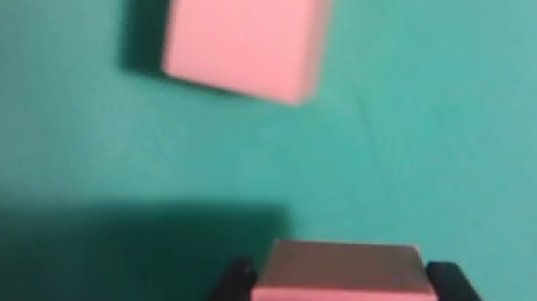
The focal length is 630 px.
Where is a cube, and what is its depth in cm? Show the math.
Position in the image: (247, 14)
Edge pixels: (170, 9), (322, 39)
Size in the image = sqrt((322 - 170)^2 + (39 - 9)^2) = 155 px
True size: about 3.7 cm
Distance = focal length * true size / size in the image = 630 * 3.7 / 155 = 15.0 cm
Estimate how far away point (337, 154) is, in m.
0.172
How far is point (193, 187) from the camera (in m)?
0.177
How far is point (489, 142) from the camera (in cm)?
16.7
